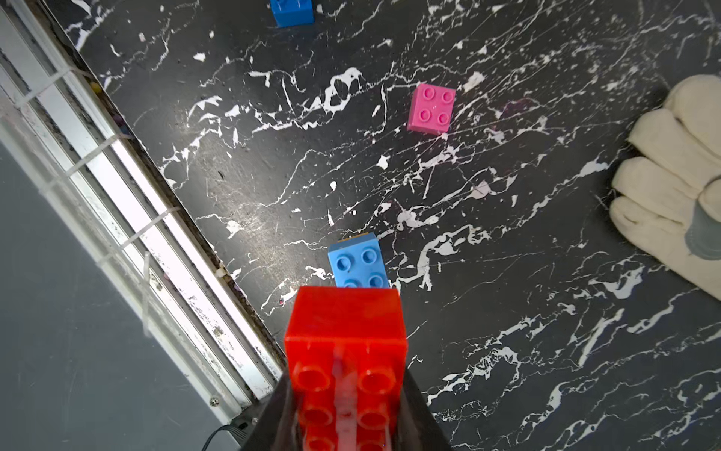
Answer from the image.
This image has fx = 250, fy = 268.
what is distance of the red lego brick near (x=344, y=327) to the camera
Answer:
~66 mm
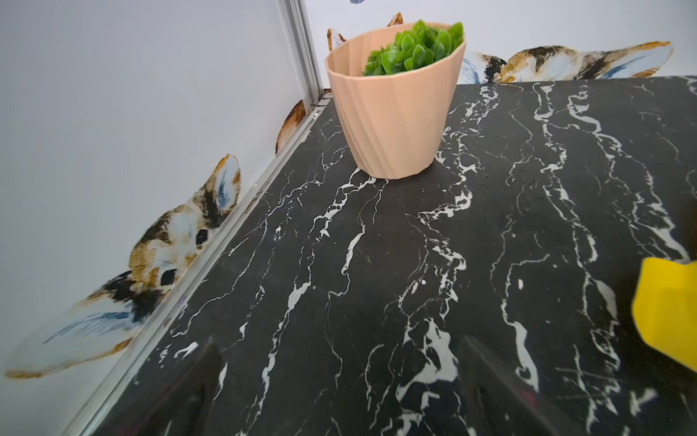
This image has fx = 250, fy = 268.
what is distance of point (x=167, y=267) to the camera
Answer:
~292 mm
